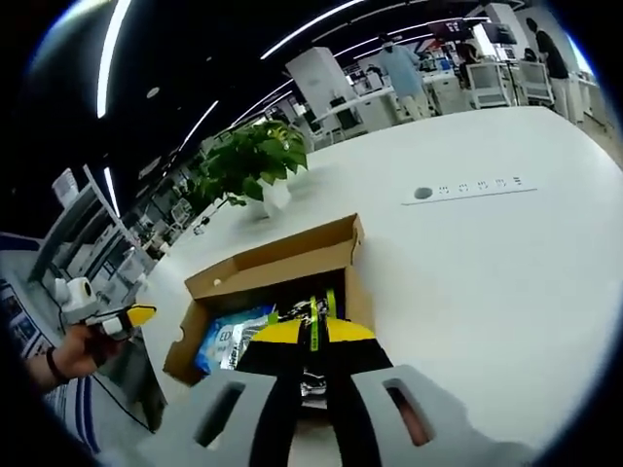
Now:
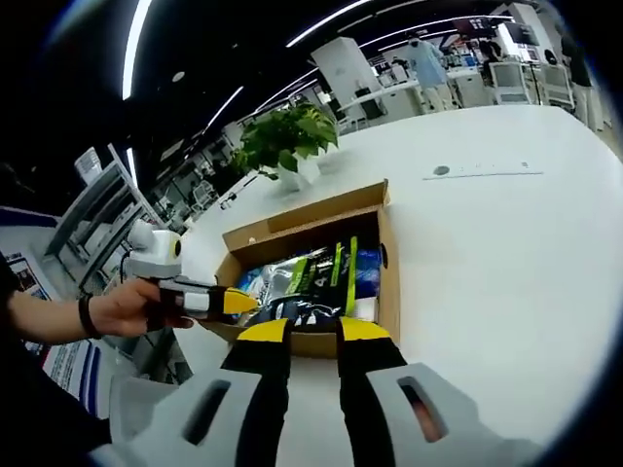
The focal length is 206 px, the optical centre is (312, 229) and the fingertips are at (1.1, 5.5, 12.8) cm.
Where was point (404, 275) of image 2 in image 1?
[382, 326]
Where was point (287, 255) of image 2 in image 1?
[255, 304]
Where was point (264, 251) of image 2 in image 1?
[230, 299]
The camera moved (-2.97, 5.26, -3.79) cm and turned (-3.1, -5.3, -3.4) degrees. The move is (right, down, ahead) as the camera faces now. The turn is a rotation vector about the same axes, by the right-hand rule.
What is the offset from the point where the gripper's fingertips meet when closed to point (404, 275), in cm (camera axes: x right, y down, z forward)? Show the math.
In image 1: (382, 326)
Lens distortion: too large to triangulate
Depth ≈ 25.3 cm
Right of the camera ≈ 12.4 cm
Down from the camera ≈ 6.2 cm
From the fingertips = (right, down, depth) − fingertips = (12.4, 6.2, 25.3) − (1.1, 5.5, 12.8) = (11.3, 0.7, 12.5) cm
Between the fingers? no
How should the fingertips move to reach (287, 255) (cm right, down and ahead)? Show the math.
In image 1: (255, 304)
Lens distortion: too large to triangulate
Depth ≈ 33.4 cm
Right of the camera = (x − centre x) × depth ÷ focal length = (287 − 312) × 33.4 ÷ 206 = -4.1 cm
Down from the camera = (y − centre y) × depth ÷ focal length = (255 − 229) × 33.4 ÷ 206 = 4.2 cm
From the fingertips = (right, down, depth) − fingertips = (-4.1, 4.2, 33.4) − (1.1, 5.5, 12.8) = (-5.2, -1.3, 20.6) cm
Between the fingers? no
